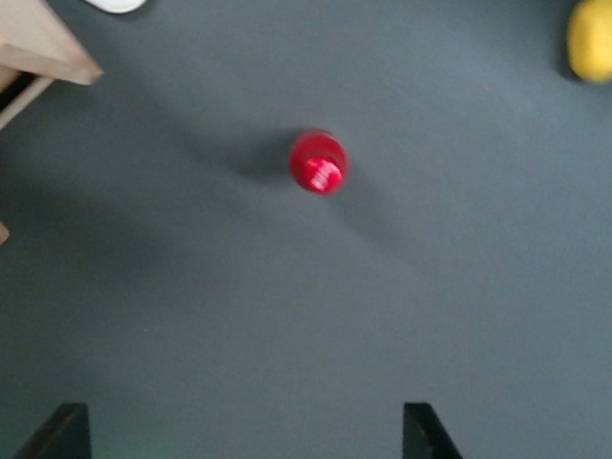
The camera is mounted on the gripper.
Prompt: How far does the camera sit from the point at (511, 349)?
[a] 334 mm [b] 173 mm [c] 641 mm
Response: [c] 641 mm

Prompt: Is the gap between the camera and the point at (133, 118) smaller than 200 mm?
[a] No [b] Yes
Response: [a] No

Prompt: Is it the point at (134, 46) or the point at (290, 364) that's closer to the camera?
[a] the point at (134, 46) [b] the point at (290, 364)
Response: [a] the point at (134, 46)

Prompt: Which would the camera see as farther away: the point at (142, 430) or the point at (398, 6)?
[a] the point at (398, 6) [b] the point at (142, 430)
Response: [b] the point at (142, 430)

